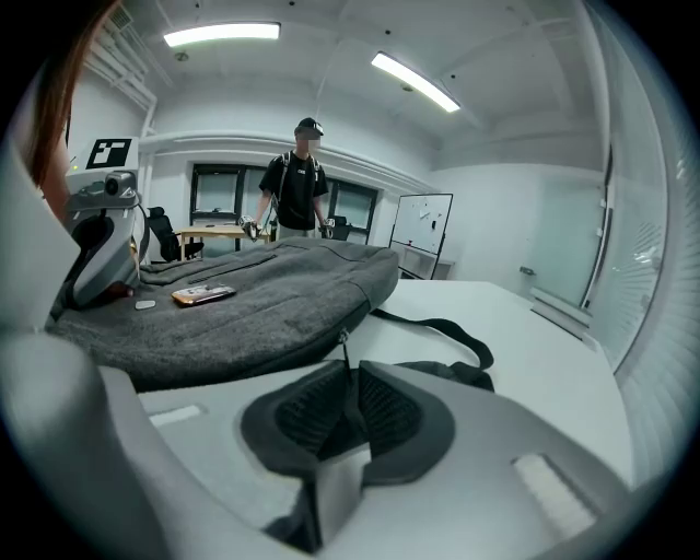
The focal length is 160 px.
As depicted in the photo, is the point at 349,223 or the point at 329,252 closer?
the point at 329,252

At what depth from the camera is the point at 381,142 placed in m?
2.528

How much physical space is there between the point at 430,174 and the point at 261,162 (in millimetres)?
3343

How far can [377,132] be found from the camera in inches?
95.85

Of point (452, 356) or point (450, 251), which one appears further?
point (450, 251)

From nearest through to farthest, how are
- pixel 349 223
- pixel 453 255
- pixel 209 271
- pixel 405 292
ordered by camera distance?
pixel 209 271
pixel 405 292
pixel 453 255
pixel 349 223

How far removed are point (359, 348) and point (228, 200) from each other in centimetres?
331.7

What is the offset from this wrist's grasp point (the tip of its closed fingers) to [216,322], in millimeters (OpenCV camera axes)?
(-107, -18, 6)

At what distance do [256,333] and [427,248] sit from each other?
107.53 inches

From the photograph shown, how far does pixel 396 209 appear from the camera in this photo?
3.350 m

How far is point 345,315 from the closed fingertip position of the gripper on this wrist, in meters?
0.031

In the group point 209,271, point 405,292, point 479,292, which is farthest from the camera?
point 479,292

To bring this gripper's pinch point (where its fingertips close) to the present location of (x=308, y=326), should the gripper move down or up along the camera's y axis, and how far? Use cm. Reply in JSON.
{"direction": "up", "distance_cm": 2.3}

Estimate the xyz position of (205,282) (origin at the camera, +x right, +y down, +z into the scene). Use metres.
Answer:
(-0.232, 0.003, 0.208)

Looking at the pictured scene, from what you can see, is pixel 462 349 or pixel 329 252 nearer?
pixel 462 349

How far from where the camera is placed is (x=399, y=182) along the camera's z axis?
290.4 centimetres

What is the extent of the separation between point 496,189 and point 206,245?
489.5cm

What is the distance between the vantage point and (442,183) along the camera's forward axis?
2830mm

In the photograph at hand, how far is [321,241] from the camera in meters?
0.352

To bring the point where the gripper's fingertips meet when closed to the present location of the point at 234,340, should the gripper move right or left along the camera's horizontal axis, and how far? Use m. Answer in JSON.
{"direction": "left", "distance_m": 0.070}

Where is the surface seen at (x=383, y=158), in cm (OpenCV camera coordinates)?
(57.9, -231.1, 266.3)

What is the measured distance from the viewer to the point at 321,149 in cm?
214.0

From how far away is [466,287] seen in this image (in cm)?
54.0

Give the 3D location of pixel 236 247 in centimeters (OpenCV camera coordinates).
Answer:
(-207.1, -58.7, 256.8)

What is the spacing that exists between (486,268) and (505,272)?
1.047 ft

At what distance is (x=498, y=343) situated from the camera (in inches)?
8.89

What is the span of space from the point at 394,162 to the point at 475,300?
10.976 ft
